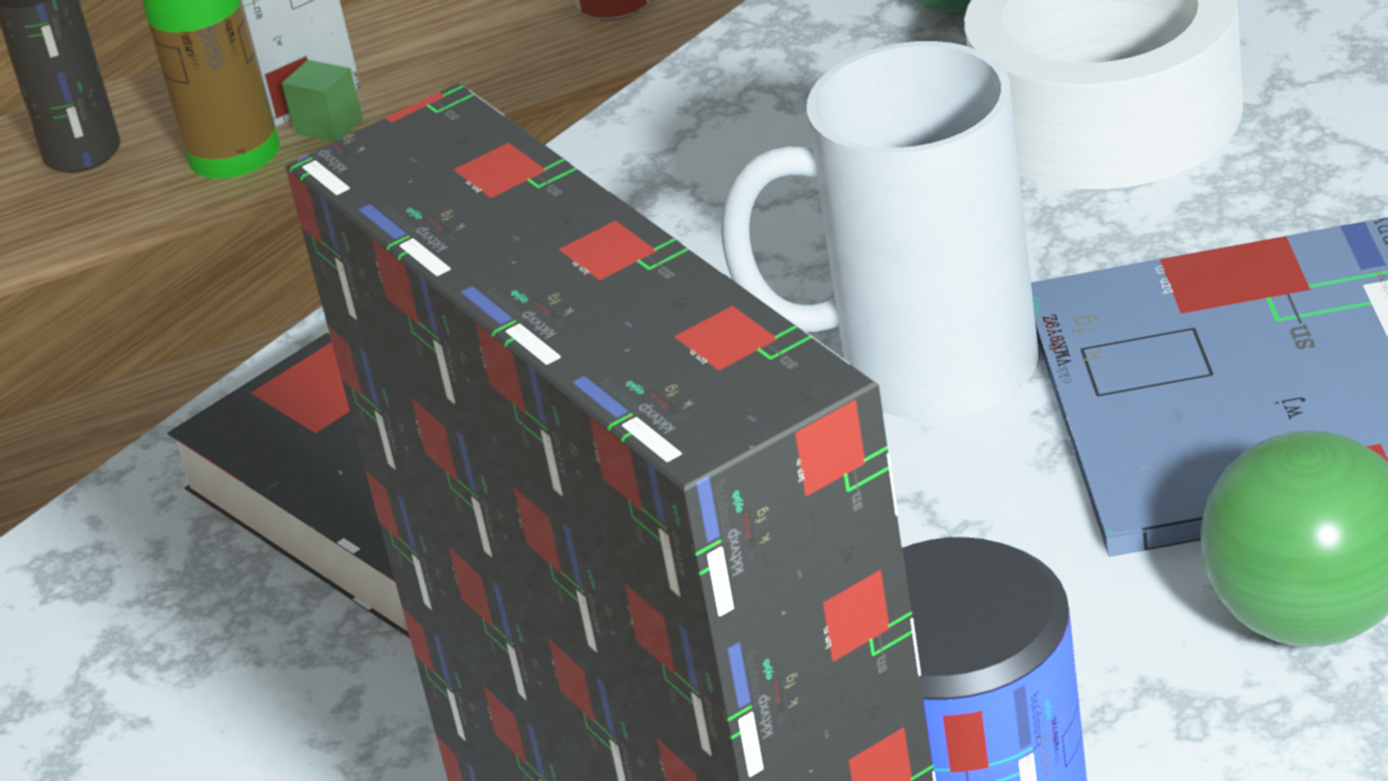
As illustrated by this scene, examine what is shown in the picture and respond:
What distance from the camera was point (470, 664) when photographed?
0.928 m

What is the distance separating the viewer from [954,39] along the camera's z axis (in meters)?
1.372

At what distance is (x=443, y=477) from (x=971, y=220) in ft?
1.013

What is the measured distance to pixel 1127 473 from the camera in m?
1.117

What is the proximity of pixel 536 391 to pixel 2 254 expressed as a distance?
4.527ft

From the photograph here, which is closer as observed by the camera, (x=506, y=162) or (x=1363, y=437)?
(x=506, y=162)

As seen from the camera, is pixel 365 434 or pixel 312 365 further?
pixel 312 365

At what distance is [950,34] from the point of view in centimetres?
137.6

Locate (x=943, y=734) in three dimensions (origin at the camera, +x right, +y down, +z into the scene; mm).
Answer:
(68, 93, 891)

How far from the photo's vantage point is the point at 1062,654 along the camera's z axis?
897mm

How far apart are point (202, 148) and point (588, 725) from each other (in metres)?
1.314

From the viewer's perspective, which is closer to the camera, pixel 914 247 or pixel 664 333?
pixel 664 333

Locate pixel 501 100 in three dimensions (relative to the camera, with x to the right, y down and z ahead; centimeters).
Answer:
(-12.7, -19.0, 216.1)

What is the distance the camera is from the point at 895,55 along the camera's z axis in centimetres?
115.7

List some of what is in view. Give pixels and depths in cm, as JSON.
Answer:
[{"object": "ball", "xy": [1301, 538], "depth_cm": 100.6}]

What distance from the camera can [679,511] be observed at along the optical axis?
0.742 meters

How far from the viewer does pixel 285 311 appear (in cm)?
244.2

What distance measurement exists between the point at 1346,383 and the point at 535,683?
377 millimetres
